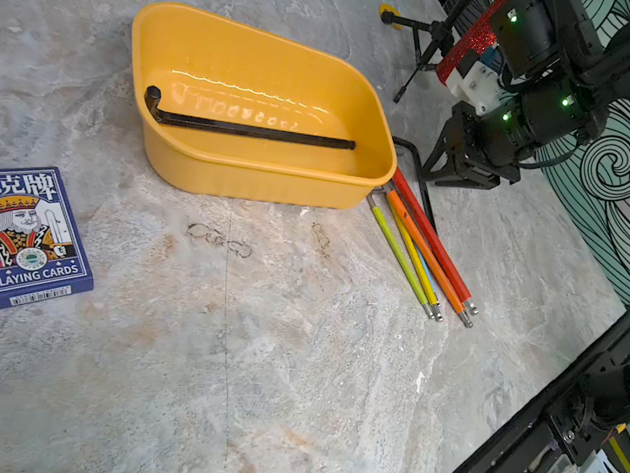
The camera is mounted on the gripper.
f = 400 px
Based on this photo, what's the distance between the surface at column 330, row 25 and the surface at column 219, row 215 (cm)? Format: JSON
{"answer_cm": 37.0}

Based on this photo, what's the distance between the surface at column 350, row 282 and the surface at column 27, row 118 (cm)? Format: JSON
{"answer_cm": 29.3}

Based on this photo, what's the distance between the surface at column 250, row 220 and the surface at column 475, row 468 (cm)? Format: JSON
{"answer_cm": 31.6}

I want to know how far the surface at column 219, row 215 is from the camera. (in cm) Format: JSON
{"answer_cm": 38.8}

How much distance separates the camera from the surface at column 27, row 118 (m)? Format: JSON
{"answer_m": 0.367}

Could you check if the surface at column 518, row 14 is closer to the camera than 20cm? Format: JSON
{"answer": false}

